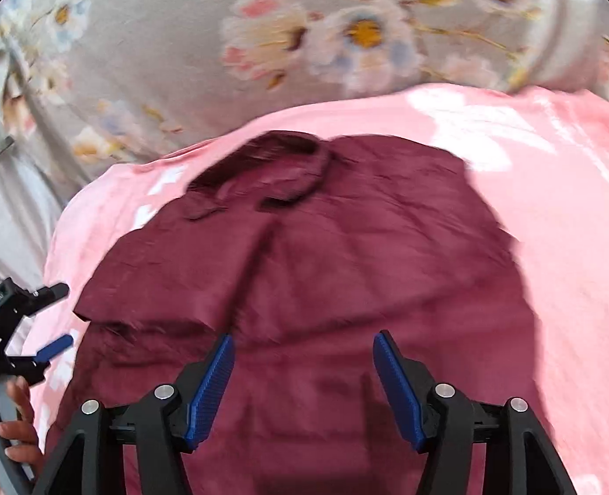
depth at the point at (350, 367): 16.5 cm
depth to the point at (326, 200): 29.0 cm
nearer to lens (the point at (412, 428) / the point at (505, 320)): the point at (412, 428)
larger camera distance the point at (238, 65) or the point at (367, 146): the point at (238, 65)
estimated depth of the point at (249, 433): 15.1 cm
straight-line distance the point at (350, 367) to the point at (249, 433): 8.4 cm
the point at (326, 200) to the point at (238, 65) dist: 35.3 cm
